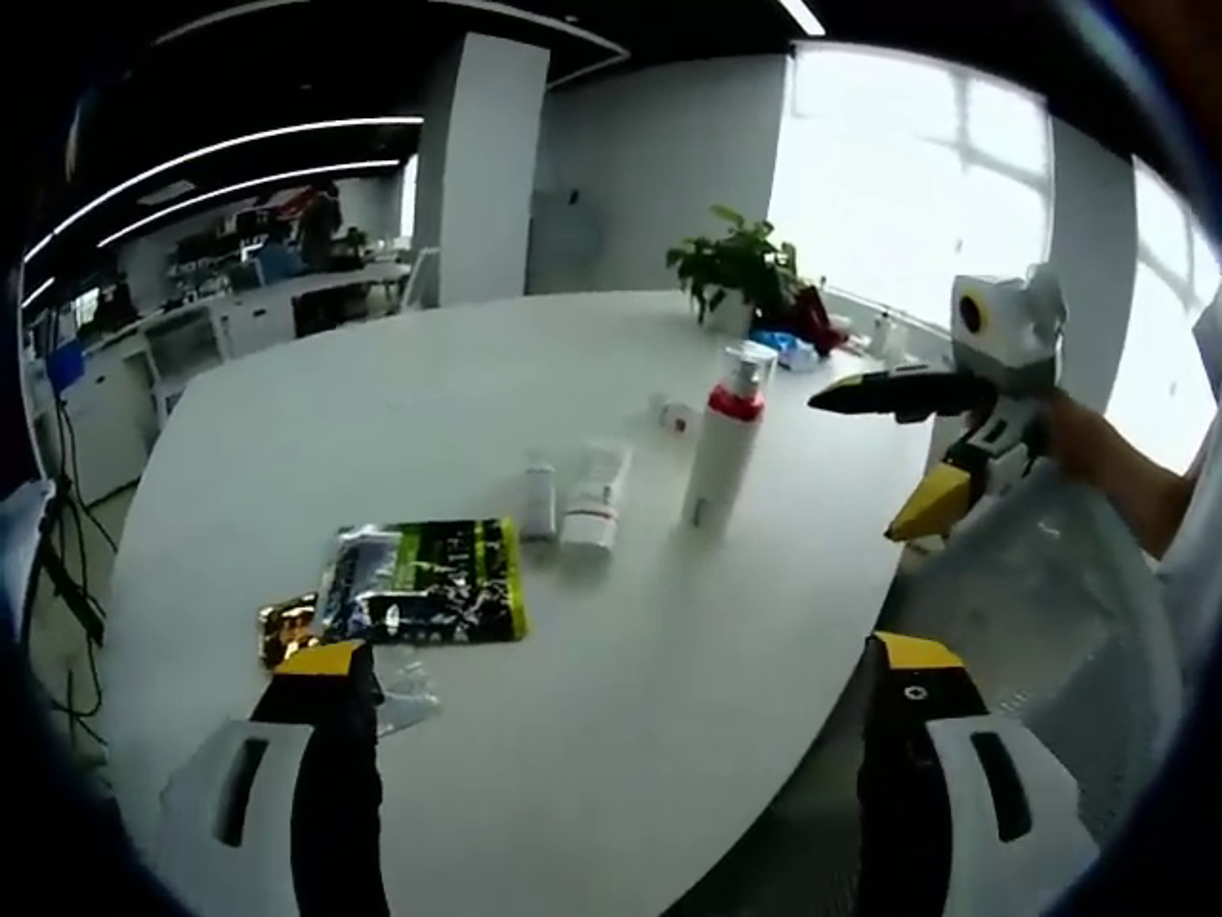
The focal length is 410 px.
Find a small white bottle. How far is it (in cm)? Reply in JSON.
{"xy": [732, 421], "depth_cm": 28.0}
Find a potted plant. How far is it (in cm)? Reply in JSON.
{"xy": [739, 277], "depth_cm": 92.8}
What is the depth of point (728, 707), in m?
0.21
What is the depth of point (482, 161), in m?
2.12
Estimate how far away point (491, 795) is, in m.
0.15
